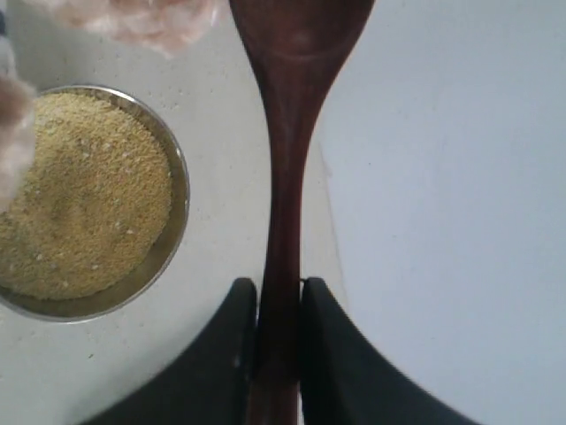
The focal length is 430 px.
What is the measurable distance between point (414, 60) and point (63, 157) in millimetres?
339

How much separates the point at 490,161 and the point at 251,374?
409 mm

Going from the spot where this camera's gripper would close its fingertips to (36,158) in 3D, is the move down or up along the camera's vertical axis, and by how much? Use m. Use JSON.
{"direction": "up", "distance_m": 0.052}

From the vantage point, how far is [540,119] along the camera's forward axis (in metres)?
0.39

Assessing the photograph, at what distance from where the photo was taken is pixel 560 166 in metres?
0.40

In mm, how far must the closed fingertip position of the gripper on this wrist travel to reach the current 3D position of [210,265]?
311

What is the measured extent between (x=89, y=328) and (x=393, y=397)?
314 millimetres

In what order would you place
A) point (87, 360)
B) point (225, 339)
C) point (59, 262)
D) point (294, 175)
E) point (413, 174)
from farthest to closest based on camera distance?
point (413, 174), point (87, 360), point (59, 262), point (294, 175), point (225, 339)

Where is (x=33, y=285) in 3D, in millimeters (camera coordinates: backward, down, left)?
(-253, 52, 142)

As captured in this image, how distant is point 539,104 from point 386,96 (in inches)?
5.73

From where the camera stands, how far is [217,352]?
8.0 centimetres

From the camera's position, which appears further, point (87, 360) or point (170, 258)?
point (87, 360)

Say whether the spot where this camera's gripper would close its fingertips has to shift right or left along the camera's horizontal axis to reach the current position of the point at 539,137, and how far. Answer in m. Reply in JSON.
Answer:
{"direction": "right", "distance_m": 0.236}

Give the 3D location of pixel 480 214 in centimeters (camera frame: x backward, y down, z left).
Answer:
(-46.6, 2.2, -21.2)

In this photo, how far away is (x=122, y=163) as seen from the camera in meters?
0.29

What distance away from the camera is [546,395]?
50.4 cm

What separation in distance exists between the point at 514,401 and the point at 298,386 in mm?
557

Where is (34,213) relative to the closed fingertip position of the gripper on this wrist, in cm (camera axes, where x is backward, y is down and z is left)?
(-13.3, -2.1, 14.2)

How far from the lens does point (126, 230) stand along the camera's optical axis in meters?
0.30

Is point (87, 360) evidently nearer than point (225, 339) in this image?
No

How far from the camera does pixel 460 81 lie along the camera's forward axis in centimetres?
42.6

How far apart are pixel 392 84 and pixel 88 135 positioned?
318 millimetres

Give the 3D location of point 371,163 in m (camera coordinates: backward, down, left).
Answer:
(-0.522, -0.037, -0.109)

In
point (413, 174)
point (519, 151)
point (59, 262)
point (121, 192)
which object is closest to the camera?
point (59, 262)

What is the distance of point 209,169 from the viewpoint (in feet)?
1.34

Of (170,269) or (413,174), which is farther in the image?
(413,174)

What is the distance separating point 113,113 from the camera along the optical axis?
10.85 inches
